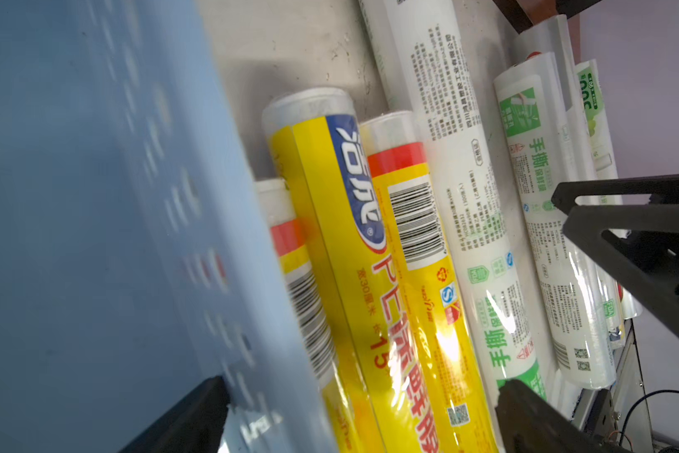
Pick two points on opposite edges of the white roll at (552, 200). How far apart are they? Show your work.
Real span ≈ 29.9 cm
Edge pixels: (522, 63), (594, 388)
Span in pixels = √((594 - 522)² + (388 - 63)²) = 333 px
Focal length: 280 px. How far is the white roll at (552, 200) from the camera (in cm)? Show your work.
Distance = focal length × real span / span in pixels = 280 × 29.9 / 333 = 25.1 cm
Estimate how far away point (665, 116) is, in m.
0.435
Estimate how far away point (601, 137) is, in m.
0.337
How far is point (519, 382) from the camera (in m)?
0.092
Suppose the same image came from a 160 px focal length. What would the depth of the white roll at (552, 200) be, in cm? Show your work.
Distance = focal length × real span / span in pixels = 160 × 29.9 / 333 = 14.4 cm
